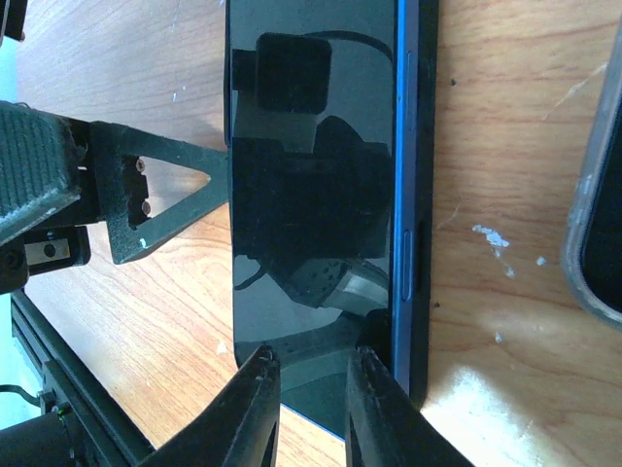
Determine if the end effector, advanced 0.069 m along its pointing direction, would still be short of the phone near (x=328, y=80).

no

